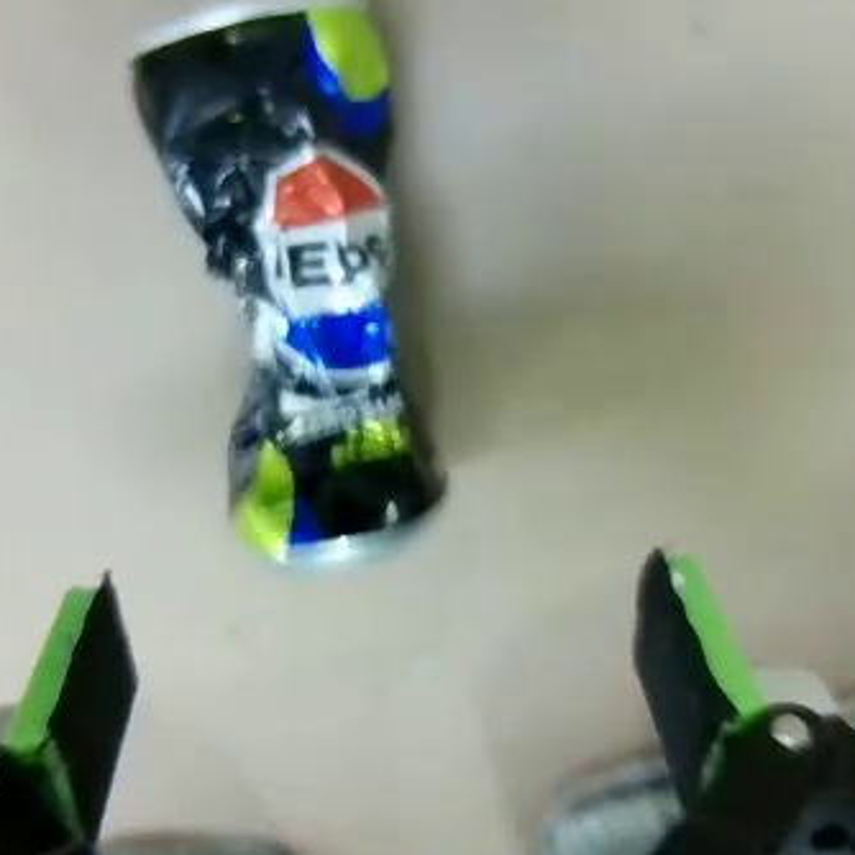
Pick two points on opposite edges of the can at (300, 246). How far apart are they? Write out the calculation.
True span ≈ 10.8 cm
Edge pixels: (245, 7), (371, 548)
Apparent span = √((371 − 245)² + (548 − 7)²) = 555 px
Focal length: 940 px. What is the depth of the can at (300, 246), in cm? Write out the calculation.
Distance from the camera = focal length × true span ÷ apparent span = 940 × 10.8 ÷ 555 = 18.3 cm
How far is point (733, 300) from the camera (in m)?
0.20
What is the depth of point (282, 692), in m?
0.26
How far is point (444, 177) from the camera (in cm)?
21.1
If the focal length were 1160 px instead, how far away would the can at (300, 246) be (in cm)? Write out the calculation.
Distance from the camera = focal length × true span ÷ apparent span = 1160 × 10.8 ÷ 555 = 22.6 cm
